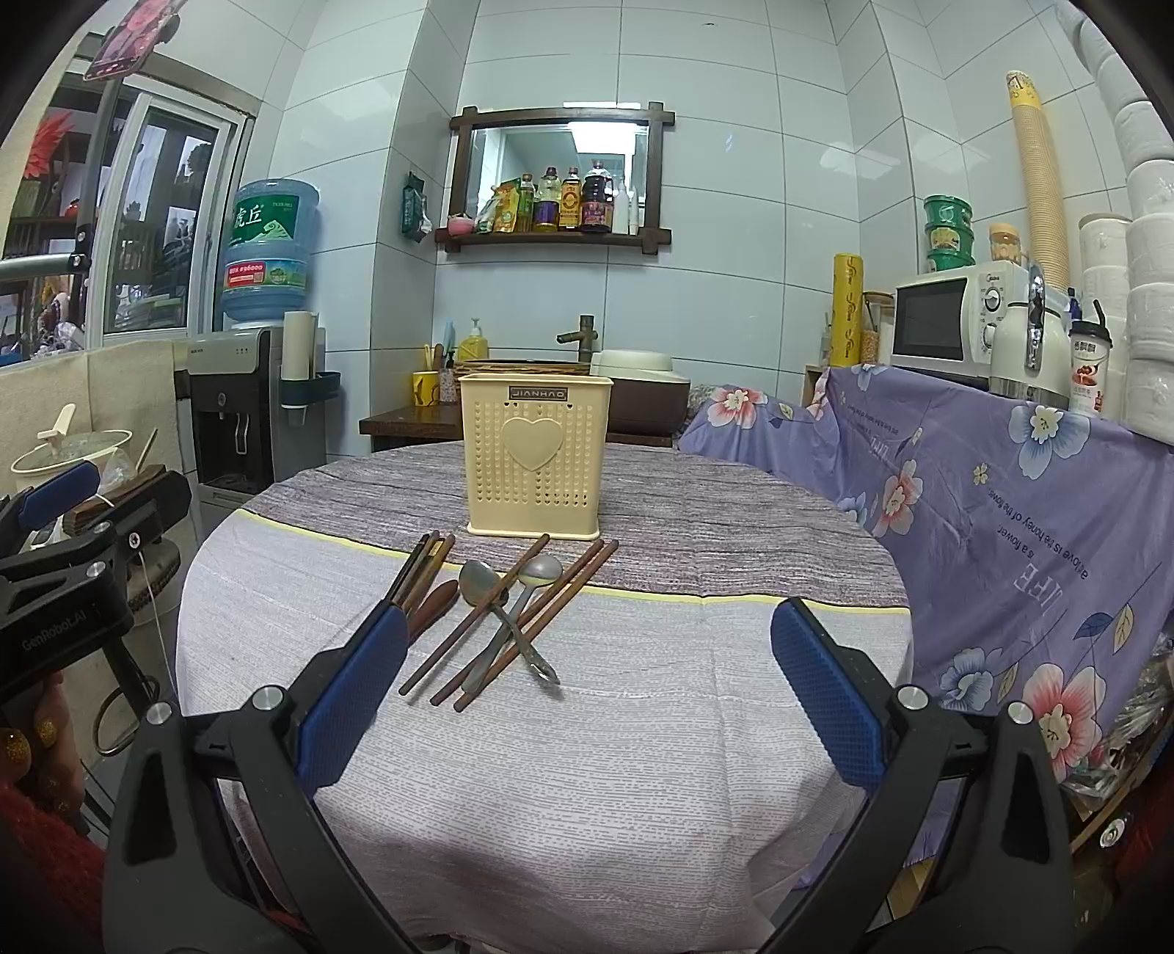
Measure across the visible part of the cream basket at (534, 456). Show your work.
True size ≈ 12.9 cm
Edges: (465, 454), (602, 458)
Size in pixels = √((602 − 465)² + (458 − 454)²) = 137 px
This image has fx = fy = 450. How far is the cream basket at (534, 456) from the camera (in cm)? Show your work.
Distance = focal length × true size ÷ size in pixels = 450 × 12.9 ÷ 137 = 42.4 cm
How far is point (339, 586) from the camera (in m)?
0.317
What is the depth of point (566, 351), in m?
1.437
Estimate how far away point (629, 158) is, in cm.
125.3
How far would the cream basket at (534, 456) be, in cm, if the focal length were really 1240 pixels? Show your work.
Distance = focal length × true size ÷ size in pixels = 1240 × 12.9 ÷ 137 = 116.8 cm
